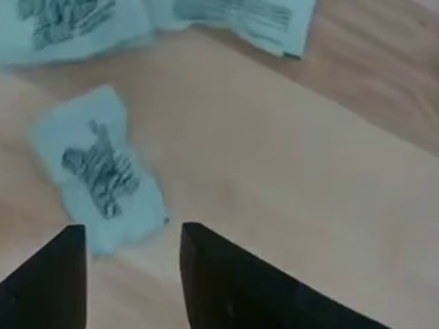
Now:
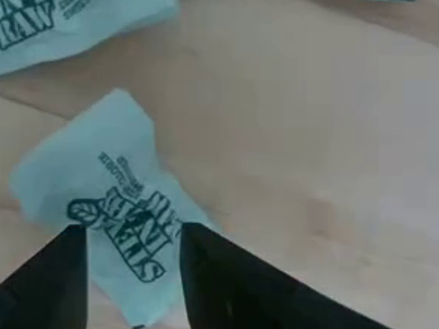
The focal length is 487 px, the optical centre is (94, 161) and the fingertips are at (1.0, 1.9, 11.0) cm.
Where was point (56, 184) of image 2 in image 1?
[57, 138]
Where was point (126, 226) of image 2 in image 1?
[100, 178]
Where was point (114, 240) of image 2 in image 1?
[90, 186]
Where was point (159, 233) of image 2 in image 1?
[121, 184]
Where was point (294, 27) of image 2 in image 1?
[224, 65]
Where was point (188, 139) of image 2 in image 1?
[146, 126]
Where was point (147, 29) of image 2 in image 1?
[131, 51]
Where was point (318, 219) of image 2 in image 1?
[228, 192]
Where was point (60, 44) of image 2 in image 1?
[73, 50]
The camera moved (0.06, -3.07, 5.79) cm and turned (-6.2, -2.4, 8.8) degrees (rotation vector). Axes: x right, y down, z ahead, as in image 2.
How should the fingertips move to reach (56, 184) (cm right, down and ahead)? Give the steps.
Same point in image 1: (57, 138)
Lens distortion: small
Without the rotation = (57, 138) rotated by (6.2, 2.4, -8.8) degrees = (70, 89)
Disparity in y = 89 - 184 = -95 px
Pixels from centre = 89 - 161 = -72 px
Depth = (focal length · move down - pixels from centre · move ahead) / disparity = (487 · (-3.07) - (-72) · 5.79) / (-95) = (-1495.09 - (-416.88)) / (-95) = -1078.21 / (-95) = 11.3 cm
Right of the camera = (x - centre x) · depth / focal length = (56 - 94) · 11.3 / 487 = -0.9 cm
Down from the camera = (y - centre y) · depth / focal length = (184 - 161) · 11.3 / 487 = 0.5 cm
From the fingertips = (right, down, depth) - fingertips = (-0.9, 0.5, 11.3) - (1.0, 1.9, 11.0) = (-1.9, -1.4, 0.3) cm
If I closed now, would that point be between the fingertips? maybe
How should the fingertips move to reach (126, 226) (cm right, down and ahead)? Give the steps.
Same point in image 1: (100, 178)
Lens distortion: small
Without the rotation = (100, 178) rotated by (6.2, 2.4, -8.8) degrees = (119, 123)
Disparity in y = 123 - 226 = -103 px
Pixels from centre = 123 - 161 = -38 px
Depth = (focal length · move down - pixels from centre · move ahead) / disparity = (487 · (-3.07) - (-38) · 5.79) / (-103) = (-1495.09 - (-220.02)) / (-103) = -1275.07 / (-103) = 12.4 cm
Right of the camera = (x - centre x) · depth / focal length = (126 - 94) · 12.4 / 487 = 0.8 cm
Down from the camera = (y - centre y) · depth / focal length = (226 - 161) · 12.4 / 487 = 1.7 cm
From the fingertips = (right, down, depth) - fingertips = (0.8, 1.7, 12.4) - (1.0, 1.9, 11.0) = (-0.2, -0.2, 1.4) cm
If I closed now, would that point be between the fingertips? maybe
